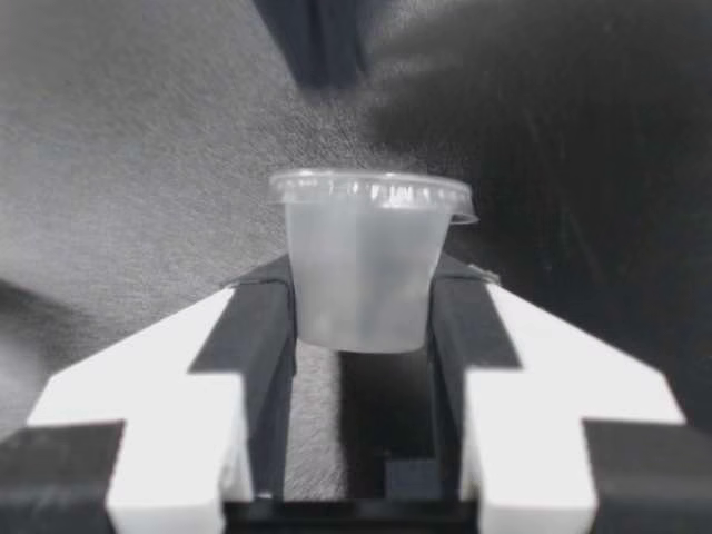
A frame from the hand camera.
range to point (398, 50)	194 millimeters
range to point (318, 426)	164 millimeters
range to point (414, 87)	188 millimeters
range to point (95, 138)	222 millimeters
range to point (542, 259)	160 millimeters
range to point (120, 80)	227 millimeters
